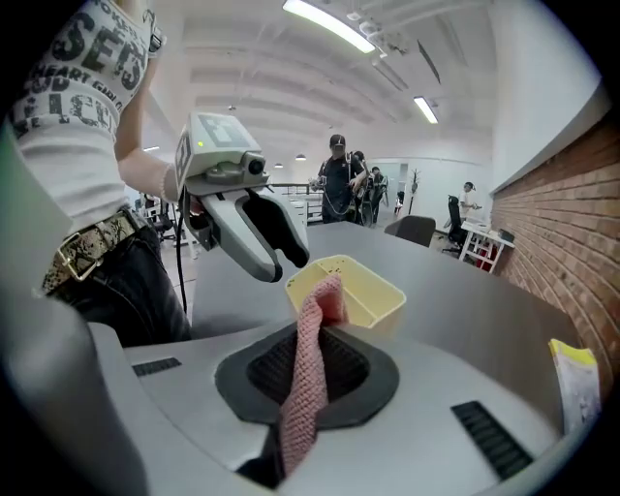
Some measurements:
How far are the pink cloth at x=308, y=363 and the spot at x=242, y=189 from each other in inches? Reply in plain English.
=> It comes to 6.6 inches.
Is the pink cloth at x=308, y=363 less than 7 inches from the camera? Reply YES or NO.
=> YES.
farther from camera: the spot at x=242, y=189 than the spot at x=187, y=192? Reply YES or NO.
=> YES.
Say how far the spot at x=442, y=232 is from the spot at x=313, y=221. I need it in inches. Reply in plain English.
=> Looks like 156.3 inches.
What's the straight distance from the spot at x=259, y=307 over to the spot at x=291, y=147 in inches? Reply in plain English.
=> Approximately 240.1 inches.
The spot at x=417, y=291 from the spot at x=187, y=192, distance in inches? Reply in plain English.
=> I get 17.7 inches.
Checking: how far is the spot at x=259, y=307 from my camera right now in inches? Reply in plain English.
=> It's 10.2 inches away.
